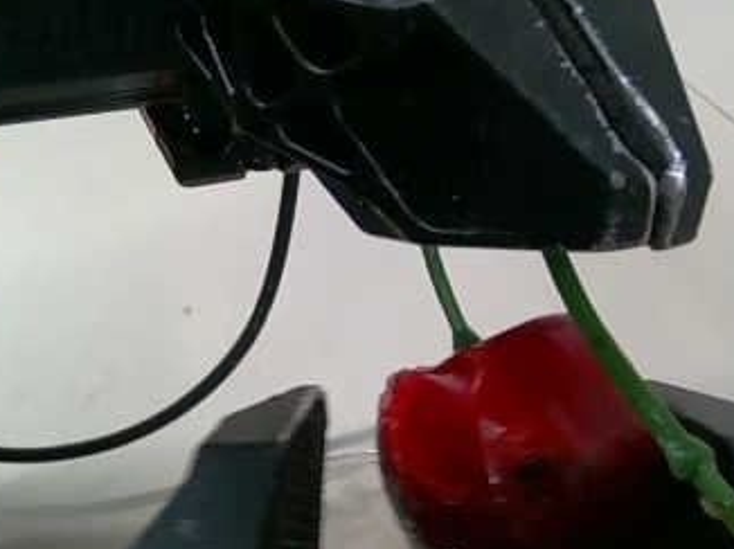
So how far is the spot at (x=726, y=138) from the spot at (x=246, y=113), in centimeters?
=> ~38 centimeters
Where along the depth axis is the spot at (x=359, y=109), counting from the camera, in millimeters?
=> ~77 millimeters
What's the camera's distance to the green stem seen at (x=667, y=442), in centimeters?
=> ~7 centimeters
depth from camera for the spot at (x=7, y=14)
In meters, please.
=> ~0.11 meters
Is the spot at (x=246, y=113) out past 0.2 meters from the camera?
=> no
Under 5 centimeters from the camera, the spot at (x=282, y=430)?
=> no
